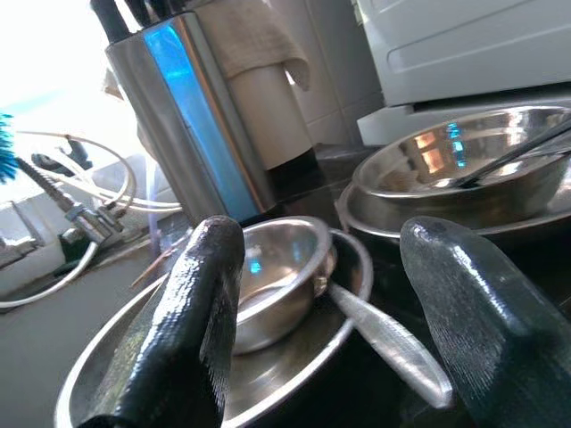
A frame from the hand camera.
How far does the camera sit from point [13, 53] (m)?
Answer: 0.545 metres
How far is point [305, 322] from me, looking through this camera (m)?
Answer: 0.216 metres
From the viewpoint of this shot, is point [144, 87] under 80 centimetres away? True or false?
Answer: True
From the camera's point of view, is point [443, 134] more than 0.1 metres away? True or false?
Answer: True
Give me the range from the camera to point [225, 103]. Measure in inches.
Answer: 15.6 inches
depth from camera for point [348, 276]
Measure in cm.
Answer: 20.7 centimetres
